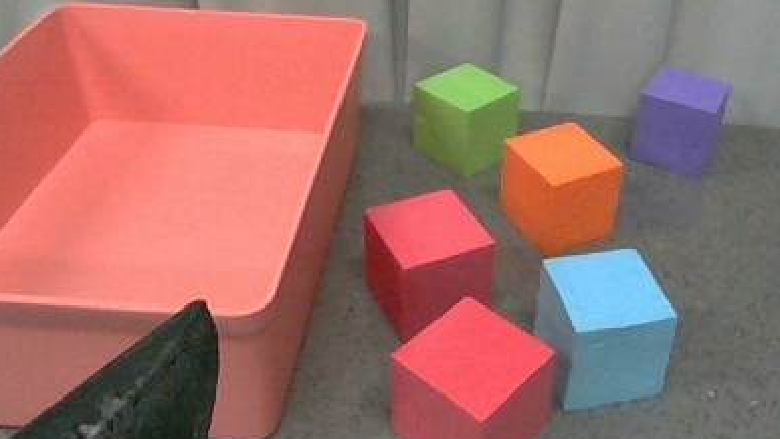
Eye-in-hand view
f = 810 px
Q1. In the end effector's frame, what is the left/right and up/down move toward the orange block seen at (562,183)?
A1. right: 49 mm, down: 197 mm

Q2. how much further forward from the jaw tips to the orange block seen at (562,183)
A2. roughly 382 mm

